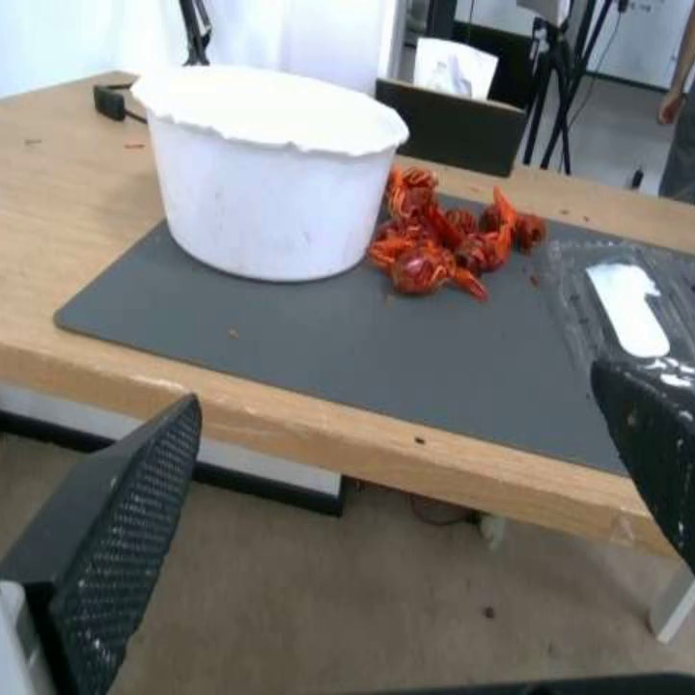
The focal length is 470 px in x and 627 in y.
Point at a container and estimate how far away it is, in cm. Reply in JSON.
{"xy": [272, 160], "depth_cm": 31.8}
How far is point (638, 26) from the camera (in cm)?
237.5
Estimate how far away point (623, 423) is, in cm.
10.5
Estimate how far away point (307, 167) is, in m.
0.33
